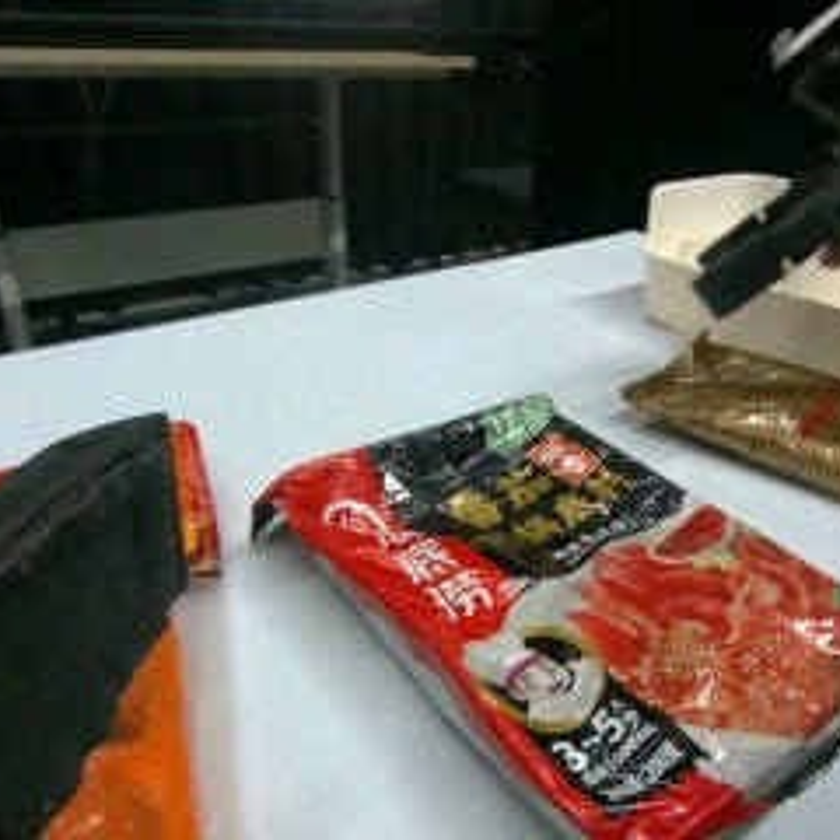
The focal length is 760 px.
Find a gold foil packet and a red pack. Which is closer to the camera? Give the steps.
Gold foil packet: at (831, 432), depth ≈ 36.5 cm
Red pack: at (666, 670), depth ≈ 20.9 cm
Comparison: 20.9 < 36.5
Closer to the camera: red pack
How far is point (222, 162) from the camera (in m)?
2.021
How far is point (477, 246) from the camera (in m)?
2.845
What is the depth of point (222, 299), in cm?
226.8
